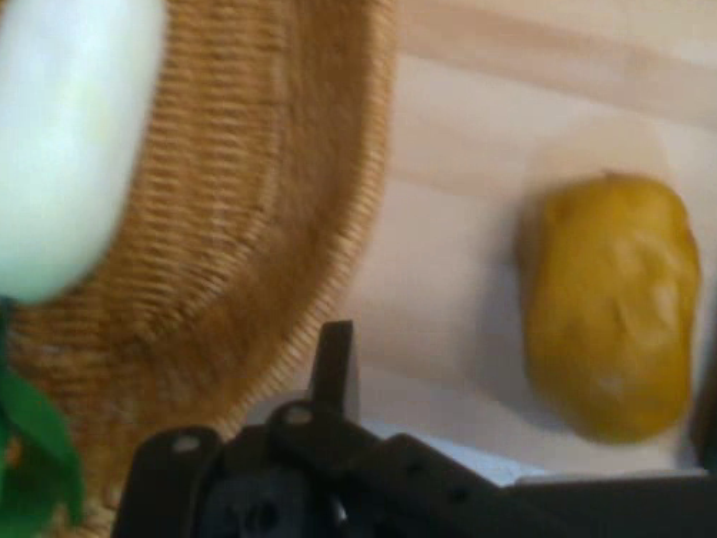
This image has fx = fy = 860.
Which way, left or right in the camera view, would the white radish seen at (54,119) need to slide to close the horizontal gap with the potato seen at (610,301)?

Right

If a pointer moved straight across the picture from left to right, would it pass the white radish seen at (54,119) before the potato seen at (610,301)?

Yes

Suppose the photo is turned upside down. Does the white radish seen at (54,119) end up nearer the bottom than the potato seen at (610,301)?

Yes

